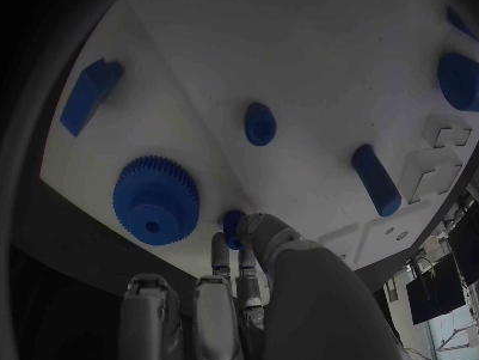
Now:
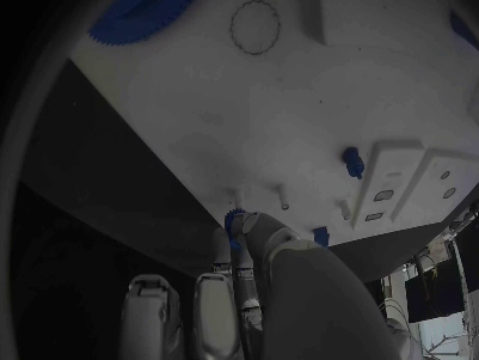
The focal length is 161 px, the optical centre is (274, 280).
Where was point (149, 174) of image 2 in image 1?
[180, 278]
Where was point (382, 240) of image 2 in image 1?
[357, 273]
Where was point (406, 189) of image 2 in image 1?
[359, 247]
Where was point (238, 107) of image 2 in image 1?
[229, 250]
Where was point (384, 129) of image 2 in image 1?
[323, 230]
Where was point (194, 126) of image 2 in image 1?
[206, 260]
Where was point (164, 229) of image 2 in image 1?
[189, 299]
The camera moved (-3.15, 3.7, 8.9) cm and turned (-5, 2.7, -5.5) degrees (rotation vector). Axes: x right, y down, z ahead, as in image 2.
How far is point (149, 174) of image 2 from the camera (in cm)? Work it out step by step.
In image 1: (180, 278)
Lens distortion: too large to triangulate
Depth by eye ≈ 9.3 cm
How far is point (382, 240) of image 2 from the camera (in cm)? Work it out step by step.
In image 1: (357, 273)
Lens distortion: too large to triangulate
Depth by eye ≈ 27.6 cm
